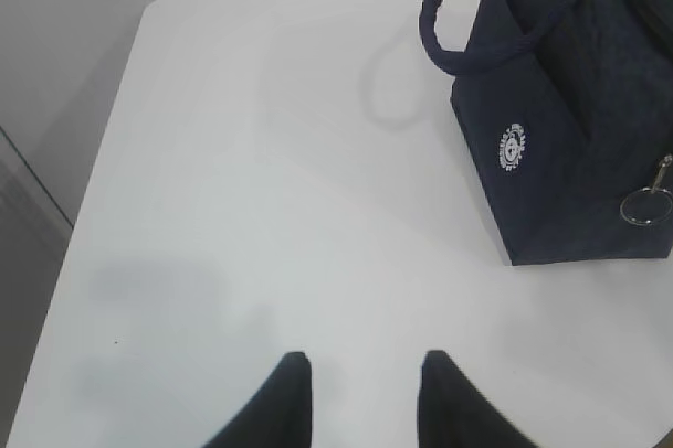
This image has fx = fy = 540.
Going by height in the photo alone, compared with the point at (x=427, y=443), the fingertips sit higher.
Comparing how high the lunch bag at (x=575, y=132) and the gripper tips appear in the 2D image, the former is higher.
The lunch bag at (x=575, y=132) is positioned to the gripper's right.
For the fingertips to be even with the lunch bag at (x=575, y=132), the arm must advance 8.9 inches.
